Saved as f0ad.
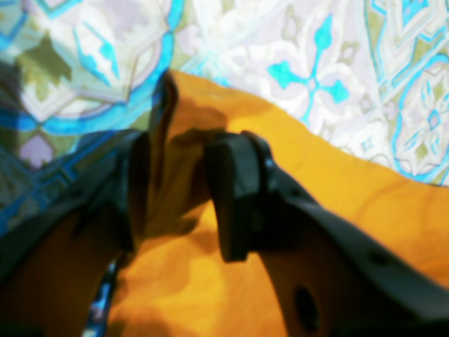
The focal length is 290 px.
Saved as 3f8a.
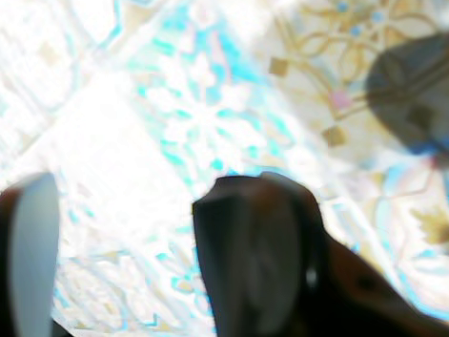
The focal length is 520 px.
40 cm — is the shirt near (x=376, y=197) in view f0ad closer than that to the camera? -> Yes.
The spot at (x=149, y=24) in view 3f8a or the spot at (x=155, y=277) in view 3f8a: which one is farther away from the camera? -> The spot at (x=155, y=277) in view 3f8a is farther.
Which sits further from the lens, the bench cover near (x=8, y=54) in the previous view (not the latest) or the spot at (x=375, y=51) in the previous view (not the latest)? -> The spot at (x=375, y=51) in the previous view (not the latest) sits farther back.
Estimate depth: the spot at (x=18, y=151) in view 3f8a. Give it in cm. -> The camera is 40.5 cm from the spot at (x=18, y=151) in view 3f8a.
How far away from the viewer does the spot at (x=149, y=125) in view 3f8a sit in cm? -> That's 27.7 cm.
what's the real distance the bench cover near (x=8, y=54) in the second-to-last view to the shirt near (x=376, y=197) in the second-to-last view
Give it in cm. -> It's about 20.4 cm.
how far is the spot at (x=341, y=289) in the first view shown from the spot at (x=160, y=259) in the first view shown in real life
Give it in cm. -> 7.7 cm
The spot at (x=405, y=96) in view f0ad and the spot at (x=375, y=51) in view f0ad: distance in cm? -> Looks like 4.5 cm.
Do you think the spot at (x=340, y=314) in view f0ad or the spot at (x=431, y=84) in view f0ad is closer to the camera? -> The spot at (x=340, y=314) in view f0ad, it seems.
